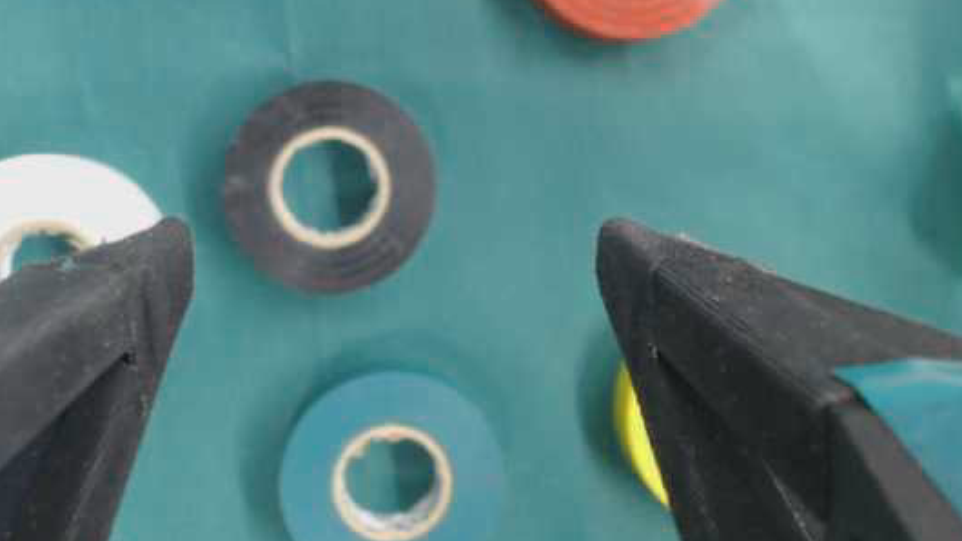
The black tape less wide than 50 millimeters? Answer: no
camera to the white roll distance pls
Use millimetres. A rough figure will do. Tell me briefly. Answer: Close to 360 millimeters.
